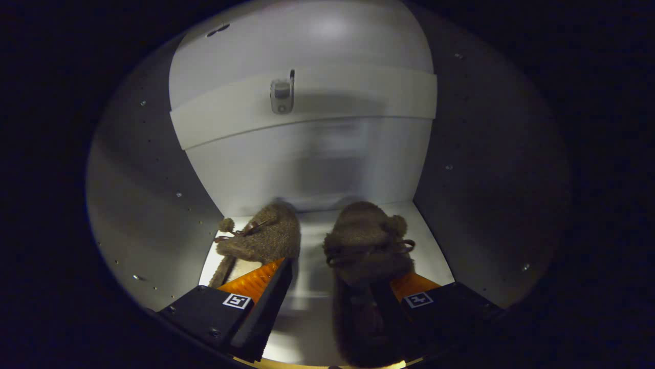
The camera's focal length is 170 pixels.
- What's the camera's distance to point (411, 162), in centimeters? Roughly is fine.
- roughly 21 centimeters
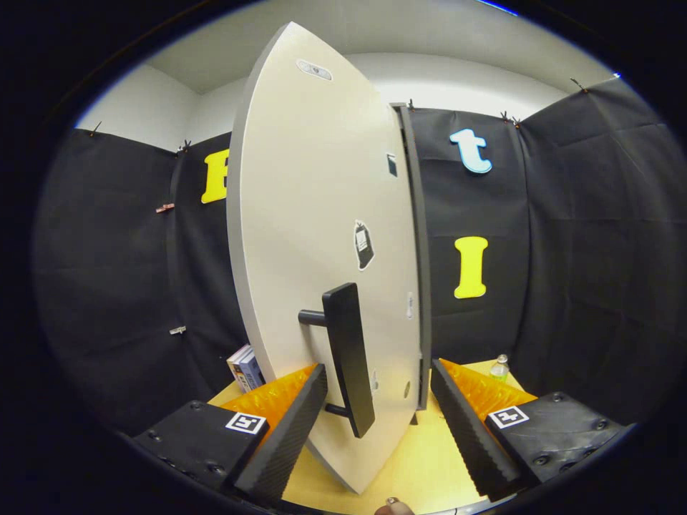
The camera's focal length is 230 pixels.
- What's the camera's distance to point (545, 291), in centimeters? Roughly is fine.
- roughly 77 centimeters
